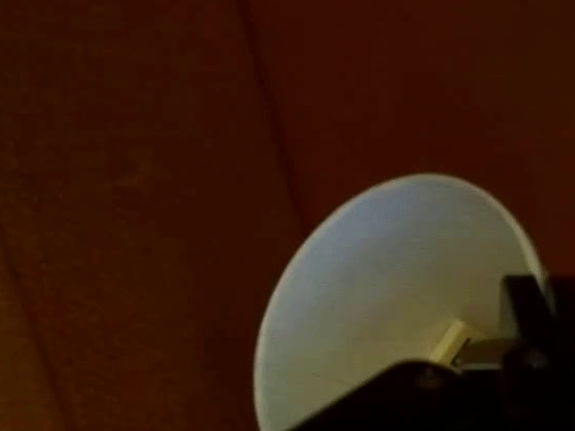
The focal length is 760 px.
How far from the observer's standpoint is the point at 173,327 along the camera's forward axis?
21.2 centimetres

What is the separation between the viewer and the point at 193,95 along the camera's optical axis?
10.52 inches

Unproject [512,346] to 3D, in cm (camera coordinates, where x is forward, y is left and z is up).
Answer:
(13.6, -4.1, -2.4)

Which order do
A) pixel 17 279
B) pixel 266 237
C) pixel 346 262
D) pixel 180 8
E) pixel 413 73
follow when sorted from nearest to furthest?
pixel 17 279 → pixel 346 262 → pixel 180 8 → pixel 266 237 → pixel 413 73

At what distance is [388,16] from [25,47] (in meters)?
0.183

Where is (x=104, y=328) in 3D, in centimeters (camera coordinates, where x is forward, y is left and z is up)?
(18.6, 4.2, -2.6)

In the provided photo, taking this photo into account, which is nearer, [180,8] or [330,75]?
[180,8]

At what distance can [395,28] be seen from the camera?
1.075 feet

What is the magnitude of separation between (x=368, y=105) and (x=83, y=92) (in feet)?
0.529

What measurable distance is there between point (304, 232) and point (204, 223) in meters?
0.111

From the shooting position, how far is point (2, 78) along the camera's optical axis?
175 mm

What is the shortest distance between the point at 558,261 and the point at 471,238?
0.145 metres

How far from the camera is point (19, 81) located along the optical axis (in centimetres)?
17.9

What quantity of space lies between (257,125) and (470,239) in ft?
0.495

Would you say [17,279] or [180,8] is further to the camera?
[180,8]

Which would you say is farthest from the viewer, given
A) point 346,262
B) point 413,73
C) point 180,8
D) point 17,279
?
point 413,73

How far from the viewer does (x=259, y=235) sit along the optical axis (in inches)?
11.55

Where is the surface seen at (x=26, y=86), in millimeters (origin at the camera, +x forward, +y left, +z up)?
(181, 57, 28)

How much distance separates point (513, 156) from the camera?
319mm

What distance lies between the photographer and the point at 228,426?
22.7 cm

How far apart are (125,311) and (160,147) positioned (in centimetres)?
5.7

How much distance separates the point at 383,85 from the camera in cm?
33.3
